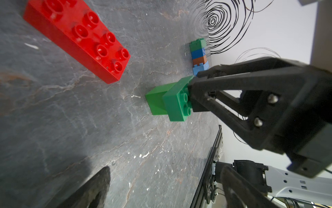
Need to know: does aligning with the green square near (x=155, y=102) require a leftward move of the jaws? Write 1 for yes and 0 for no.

1

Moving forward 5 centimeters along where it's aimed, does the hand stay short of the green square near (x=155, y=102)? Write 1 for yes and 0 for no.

1

